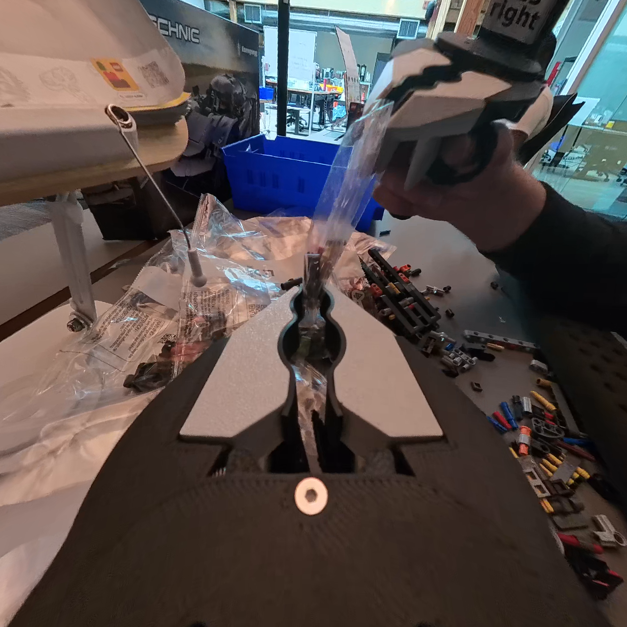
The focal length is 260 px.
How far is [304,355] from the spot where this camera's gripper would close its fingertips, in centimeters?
9.6

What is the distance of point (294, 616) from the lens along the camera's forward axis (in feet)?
0.121

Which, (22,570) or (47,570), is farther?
(22,570)

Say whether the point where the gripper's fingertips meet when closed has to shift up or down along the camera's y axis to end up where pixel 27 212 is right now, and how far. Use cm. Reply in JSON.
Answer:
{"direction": "up", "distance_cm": 62.2}

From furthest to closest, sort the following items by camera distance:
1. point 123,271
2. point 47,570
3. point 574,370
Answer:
point 123,271, point 574,370, point 47,570

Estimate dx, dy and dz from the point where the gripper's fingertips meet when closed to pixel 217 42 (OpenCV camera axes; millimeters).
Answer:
(-148, -400, 253)

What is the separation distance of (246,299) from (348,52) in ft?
7.445

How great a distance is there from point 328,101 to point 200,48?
5811 millimetres

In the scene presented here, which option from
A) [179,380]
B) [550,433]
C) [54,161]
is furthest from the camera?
[550,433]

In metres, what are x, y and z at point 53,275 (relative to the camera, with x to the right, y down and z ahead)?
(-0.304, -0.045, 0.308)

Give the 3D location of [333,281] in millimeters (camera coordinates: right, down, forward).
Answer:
(23, -35, 290)

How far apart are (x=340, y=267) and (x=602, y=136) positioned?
5329mm

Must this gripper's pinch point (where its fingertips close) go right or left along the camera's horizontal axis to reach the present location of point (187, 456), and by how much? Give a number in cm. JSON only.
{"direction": "left", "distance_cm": 2.9}

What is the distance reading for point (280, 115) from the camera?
1310mm

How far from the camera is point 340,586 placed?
39mm

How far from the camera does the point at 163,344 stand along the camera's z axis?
224mm

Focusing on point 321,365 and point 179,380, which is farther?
point 321,365

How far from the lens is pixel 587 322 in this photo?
0.296 m

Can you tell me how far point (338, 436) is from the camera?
7.4cm

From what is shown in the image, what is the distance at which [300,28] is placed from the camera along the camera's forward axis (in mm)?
4855

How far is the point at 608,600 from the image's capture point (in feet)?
0.480

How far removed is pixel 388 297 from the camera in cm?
29.1

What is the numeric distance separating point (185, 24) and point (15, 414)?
0.480 m

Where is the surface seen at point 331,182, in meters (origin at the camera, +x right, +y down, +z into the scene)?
(0.008, -0.055, 0.112)

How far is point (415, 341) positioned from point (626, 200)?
16.623 ft

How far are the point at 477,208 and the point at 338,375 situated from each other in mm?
248

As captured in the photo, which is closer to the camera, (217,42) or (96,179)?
(96,179)
